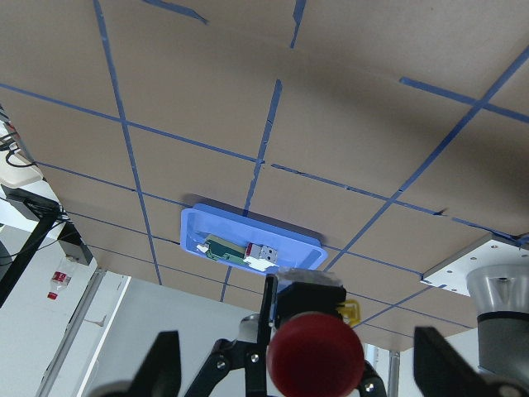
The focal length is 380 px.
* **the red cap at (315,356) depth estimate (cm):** 15.3
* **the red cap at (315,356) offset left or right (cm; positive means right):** 0.8
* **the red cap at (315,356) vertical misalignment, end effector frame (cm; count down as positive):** 0.4
